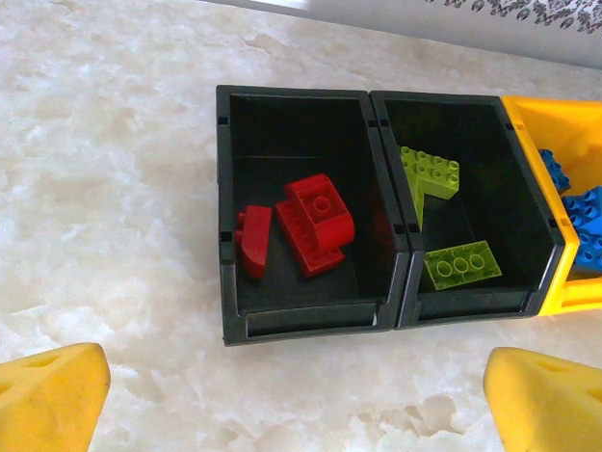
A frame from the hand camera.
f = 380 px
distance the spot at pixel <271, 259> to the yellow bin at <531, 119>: 26.5 cm
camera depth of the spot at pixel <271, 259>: 30.8 cm
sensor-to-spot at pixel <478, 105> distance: 32.2 cm
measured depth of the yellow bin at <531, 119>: 34.2 cm
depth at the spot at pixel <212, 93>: 37.6 cm
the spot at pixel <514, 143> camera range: 30.7 cm
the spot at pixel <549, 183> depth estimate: 29.2 cm
